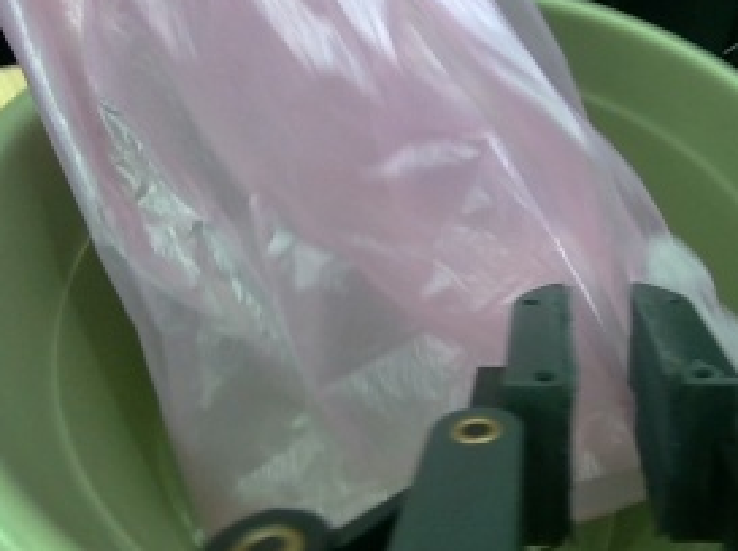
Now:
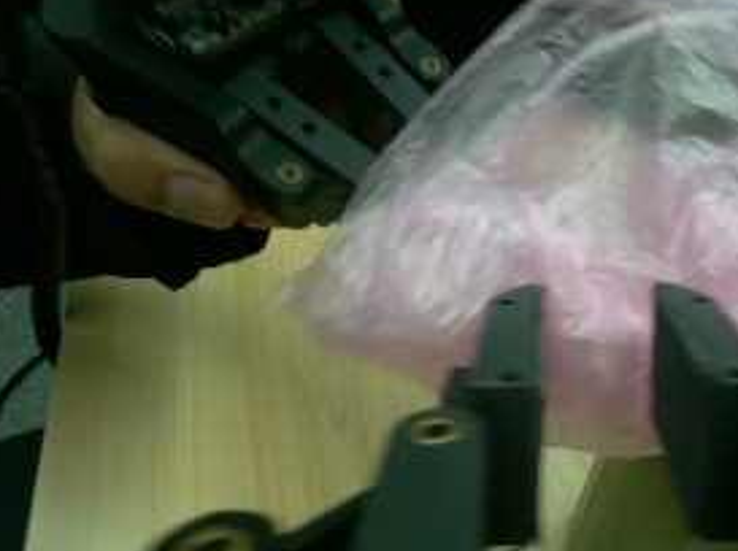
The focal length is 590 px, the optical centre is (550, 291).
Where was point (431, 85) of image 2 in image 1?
moved
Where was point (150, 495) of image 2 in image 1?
out of view
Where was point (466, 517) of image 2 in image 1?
on the gripper
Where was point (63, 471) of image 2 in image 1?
out of view
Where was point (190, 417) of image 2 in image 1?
out of view
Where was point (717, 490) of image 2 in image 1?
on the gripper
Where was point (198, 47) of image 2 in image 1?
out of view
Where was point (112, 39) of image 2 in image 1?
out of view
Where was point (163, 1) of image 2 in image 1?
out of view
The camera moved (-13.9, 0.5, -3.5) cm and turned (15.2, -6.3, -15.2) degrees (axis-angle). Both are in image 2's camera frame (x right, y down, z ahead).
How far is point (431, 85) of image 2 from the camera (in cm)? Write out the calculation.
In image 1: it moved, so can't triangulate
Depth by eye: about 17.2 cm
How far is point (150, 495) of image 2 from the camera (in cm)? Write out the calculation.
In image 1: out of view, so can't triangulate
Depth by eye: about 26.1 cm
